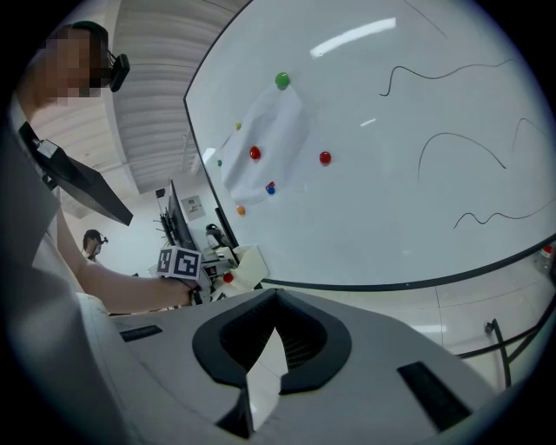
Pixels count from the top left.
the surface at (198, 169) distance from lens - 324.5 centimeters
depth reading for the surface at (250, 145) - 32.5 centimeters
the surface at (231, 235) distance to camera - 55.1 centimeters
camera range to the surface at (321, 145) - 23.0 centimeters
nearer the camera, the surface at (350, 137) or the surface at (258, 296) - the surface at (258, 296)
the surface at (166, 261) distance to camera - 22.9 centimeters
